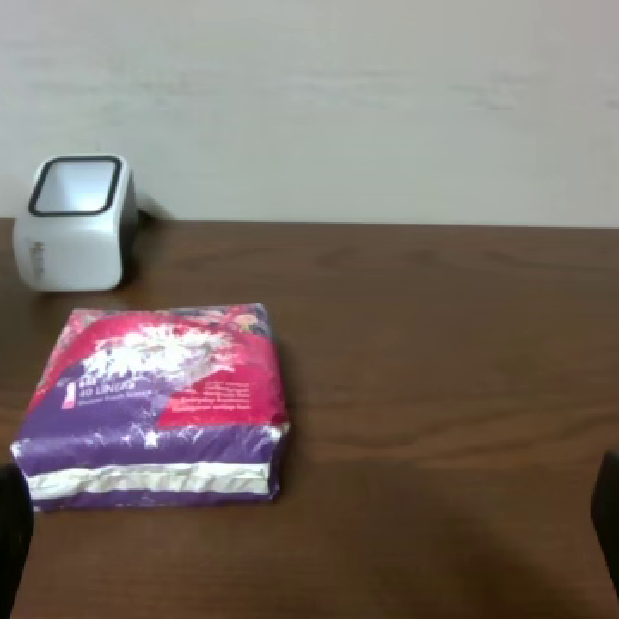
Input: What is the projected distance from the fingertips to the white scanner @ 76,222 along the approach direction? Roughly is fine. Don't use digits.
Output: Thirty-seven centimetres.
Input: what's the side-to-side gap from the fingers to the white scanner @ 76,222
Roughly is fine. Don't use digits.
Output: Nineteen centimetres to the left.
